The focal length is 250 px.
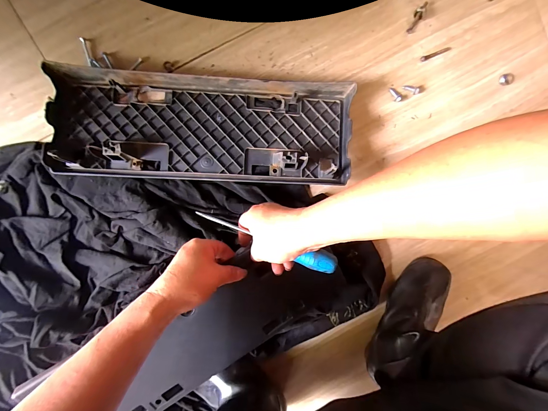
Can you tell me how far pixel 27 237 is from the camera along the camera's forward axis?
0.403 meters

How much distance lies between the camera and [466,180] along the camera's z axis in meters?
0.170

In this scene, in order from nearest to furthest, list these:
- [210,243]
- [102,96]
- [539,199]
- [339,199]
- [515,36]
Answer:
[539,199] < [339,199] < [210,243] < [102,96] < [515,36]

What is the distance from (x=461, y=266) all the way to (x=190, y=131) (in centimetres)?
56.3

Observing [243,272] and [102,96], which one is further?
[102,96]

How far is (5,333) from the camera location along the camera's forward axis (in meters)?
0.385

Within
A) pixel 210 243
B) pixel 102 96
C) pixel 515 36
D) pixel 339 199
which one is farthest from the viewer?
pixel 515 36

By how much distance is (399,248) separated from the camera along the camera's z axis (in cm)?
47.0

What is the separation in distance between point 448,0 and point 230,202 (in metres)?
0.514

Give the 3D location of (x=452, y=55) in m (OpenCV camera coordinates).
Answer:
(0.317, -0.267, 0.443)

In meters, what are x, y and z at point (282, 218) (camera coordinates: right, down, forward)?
(0.009, 0.015, 0.269)

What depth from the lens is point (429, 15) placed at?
0.435 metres

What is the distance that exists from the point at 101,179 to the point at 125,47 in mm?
220

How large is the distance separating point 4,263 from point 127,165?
0.250m

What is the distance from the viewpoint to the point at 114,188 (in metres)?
0.389

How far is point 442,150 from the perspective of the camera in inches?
7.31

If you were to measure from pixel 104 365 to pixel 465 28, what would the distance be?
2.323 ft

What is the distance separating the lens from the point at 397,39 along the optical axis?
0.437 metres

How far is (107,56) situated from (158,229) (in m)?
0.295

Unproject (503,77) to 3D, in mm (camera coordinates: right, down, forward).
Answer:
(417, -232, 452)

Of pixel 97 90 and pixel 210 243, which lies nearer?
pixel 210 243

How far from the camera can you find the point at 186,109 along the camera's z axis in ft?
1.336

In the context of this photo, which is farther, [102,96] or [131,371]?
[102,96]
